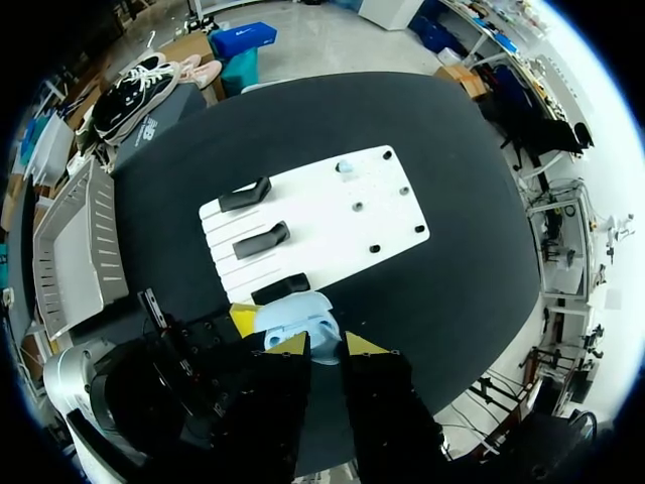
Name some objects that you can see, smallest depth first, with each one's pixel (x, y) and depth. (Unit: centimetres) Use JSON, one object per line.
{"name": "yellow object", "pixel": [357, 345], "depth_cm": 9.7}
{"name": "yellow object", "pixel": [242, 316], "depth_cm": 12.9}
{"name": "white board", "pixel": [346, 215], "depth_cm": 27.7}

